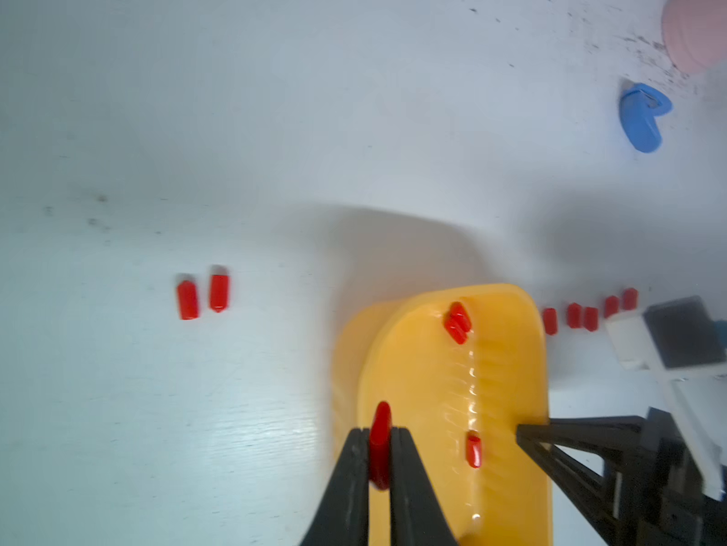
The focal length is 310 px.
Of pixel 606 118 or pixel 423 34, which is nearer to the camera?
pixel 423 34

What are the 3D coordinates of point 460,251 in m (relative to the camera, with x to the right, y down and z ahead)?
(0.088, -0.018, 0.268)

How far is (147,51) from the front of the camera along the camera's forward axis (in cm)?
20.9

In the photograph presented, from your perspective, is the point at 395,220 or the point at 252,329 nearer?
the point at 252,329

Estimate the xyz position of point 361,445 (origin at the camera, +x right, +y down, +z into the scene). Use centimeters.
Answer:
(0.0, 4.5, 8.5)

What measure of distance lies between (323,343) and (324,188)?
111 millimetres

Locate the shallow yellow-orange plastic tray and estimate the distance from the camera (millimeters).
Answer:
[422, 377], 256 millimeters

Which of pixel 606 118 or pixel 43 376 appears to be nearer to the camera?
pixel 43 376

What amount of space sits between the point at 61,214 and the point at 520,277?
0.349 meters

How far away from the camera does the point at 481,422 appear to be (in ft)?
0.884

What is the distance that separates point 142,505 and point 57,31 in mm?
283

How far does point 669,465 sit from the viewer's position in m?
0.166

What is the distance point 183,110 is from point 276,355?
0.170 m

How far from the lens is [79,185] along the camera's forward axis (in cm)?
20.0

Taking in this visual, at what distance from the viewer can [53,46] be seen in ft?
0.645

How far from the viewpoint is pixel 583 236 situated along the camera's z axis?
307mm

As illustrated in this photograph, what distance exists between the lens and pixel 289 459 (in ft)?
0.762

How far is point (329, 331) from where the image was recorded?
239mm
